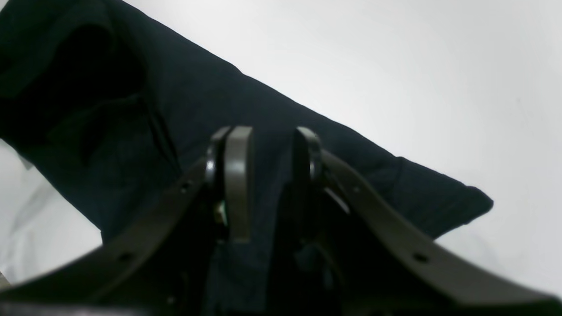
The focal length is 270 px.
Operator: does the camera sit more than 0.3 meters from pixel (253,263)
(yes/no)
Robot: No.
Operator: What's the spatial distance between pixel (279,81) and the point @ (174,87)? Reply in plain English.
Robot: Going straight from pixel (279,81) to the point @ (174,87) covers 0.094 meters.
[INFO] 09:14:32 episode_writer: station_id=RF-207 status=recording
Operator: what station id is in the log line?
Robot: RF-207
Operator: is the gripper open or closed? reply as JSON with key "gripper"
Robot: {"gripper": "open"}
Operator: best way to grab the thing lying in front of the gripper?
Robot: Pinch a raised fold, lift slowly
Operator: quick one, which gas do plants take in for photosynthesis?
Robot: Carbon dioxide
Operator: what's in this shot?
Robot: A piece of black fabric lies rumpled and partly folded on a white surface, with blurry gripper fingers at the bottom of the frame.
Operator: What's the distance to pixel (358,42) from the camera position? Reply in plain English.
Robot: The camera sees pixel (358,42) at a depth of 0.225 meters.
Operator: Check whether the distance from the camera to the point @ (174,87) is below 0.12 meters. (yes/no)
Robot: No.
